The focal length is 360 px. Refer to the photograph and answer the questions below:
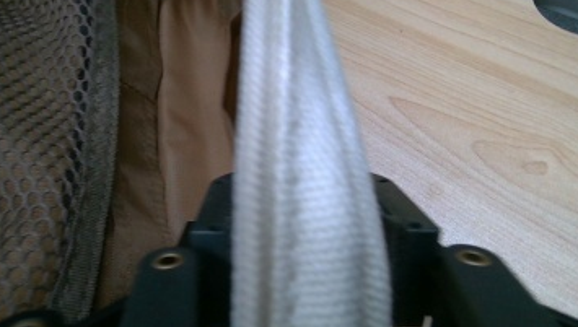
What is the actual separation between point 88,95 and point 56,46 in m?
0.020

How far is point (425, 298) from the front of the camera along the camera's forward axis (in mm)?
76

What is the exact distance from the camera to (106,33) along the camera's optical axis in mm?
127

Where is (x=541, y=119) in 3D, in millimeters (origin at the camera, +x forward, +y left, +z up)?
(153, -105, 18)

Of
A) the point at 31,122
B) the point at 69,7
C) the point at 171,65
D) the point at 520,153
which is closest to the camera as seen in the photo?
the point at 31,122

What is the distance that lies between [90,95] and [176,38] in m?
0.077

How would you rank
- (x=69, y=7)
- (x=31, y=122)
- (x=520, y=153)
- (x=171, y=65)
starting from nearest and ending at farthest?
1. (x=31, y=122)
2. (x=69, y=7)
3. (x=520, y=153)
4. (x=171, y=65)

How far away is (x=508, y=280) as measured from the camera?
0.209 feet

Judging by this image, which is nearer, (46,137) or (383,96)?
(46,137)

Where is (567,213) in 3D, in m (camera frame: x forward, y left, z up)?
(0.136, -0.103, -0.019)

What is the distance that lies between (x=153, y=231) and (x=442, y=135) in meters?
0.124

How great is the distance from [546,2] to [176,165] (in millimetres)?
198

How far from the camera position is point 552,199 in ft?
0.455

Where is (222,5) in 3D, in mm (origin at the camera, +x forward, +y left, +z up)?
(191, 36, 85)

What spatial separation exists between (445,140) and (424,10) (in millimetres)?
74

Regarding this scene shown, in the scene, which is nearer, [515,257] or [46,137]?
[46,137]

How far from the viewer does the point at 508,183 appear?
0.142 meters

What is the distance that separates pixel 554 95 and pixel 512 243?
7.1cm

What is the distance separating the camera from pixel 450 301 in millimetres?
64

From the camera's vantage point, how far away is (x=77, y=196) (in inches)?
3.95

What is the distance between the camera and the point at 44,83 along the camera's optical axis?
10.7cm

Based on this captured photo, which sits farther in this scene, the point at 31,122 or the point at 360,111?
the point at 360,111

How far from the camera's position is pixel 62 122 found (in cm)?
10.4
